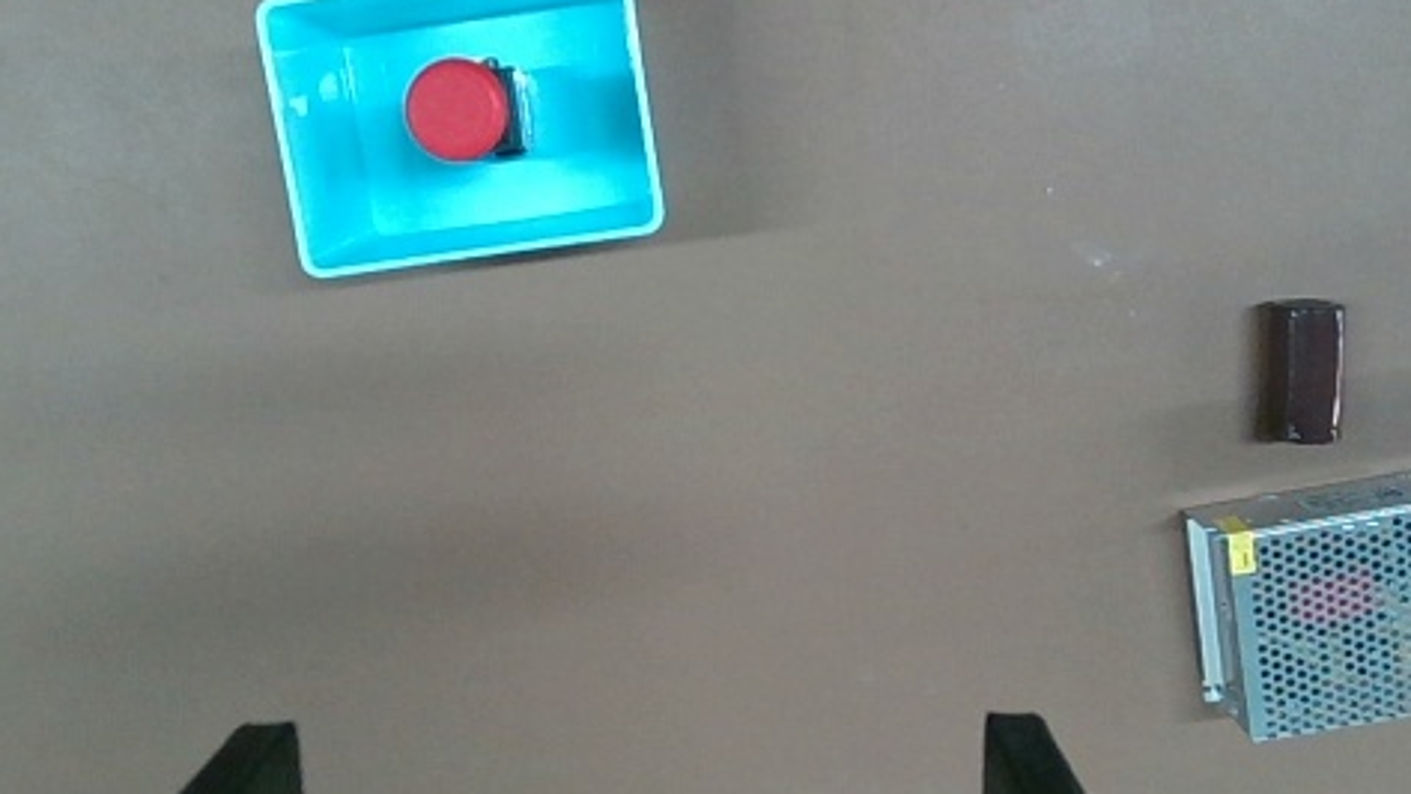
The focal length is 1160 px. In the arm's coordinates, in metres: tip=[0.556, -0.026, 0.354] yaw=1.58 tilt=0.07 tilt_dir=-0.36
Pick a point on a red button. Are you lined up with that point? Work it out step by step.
Red button: pixel (457, 114)
Spot straight below the gripper: (720, 323)
Error right in the picture ≈ -0.094 m
Error up in the picture ≈ 0.095 m
Picture right, in the arm's axes = (cos(yaw), sin(yaw)) = (cos(1.58), sin(1.58)) = (-0.009, 1.000)
Picture up, in the arm's axes = (-sin(yaw), cos(yaw)) = (-1.000, -0.009)
Move = error right · picture right + error up · picture up = -0.094 · (-0.009, 1.000) + 0.095 · (-1.000, -0.009) = (-0.094, -0.095) m
New position = tip + move = (0.556, -0.026) + (-0.094, -0.095) = (0.462, -0.121) m
Length of the move = √((-0.094)² + (-0.095)²) = 0.134 m
Lined up (within 0.02 m)? 0.134 ≥ 0.02, so no
